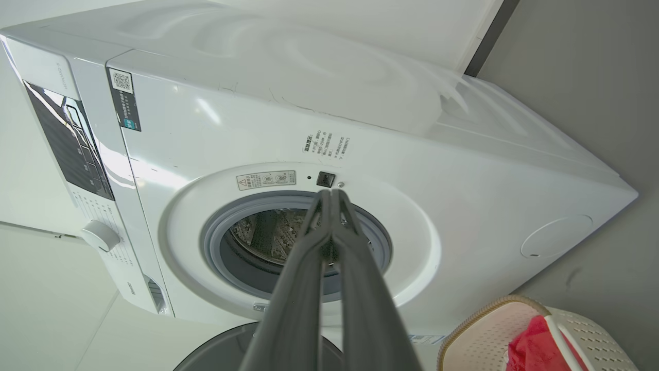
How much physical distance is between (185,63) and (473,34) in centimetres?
82.1

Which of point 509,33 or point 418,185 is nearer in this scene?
point 418,185

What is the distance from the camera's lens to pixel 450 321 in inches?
24.26

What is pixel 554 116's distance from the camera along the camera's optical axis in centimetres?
54.3

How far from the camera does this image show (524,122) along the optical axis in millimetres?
478

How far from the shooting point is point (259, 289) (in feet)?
1.807

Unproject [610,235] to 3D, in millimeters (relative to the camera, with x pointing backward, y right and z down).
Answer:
(-401, 476, 90)

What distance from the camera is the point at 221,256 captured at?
473mm

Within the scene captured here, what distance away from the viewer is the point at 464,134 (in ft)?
1.095

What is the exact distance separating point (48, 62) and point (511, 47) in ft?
3.132

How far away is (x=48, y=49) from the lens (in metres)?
0.232

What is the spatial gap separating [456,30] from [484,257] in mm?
667

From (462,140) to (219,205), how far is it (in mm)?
348

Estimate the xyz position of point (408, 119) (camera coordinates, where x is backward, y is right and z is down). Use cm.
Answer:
(-31.8, 10.1, -7.8)

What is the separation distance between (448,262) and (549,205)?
17.6 cm

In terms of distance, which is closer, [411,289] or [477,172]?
[477,172]

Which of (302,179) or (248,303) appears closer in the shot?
(302,179)

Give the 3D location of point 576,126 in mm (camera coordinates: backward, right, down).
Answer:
(-490, 501, -112)

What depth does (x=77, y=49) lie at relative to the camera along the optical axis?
24.2 cm

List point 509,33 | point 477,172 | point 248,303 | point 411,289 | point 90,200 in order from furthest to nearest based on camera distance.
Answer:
point 509,33
point 248,303
point 411,289
point 90,200
point 477,172

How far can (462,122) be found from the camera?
0.371 m

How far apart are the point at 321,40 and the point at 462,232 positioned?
49.3 centimetres

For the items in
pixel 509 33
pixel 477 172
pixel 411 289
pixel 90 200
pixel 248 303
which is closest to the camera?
pixel 477 172
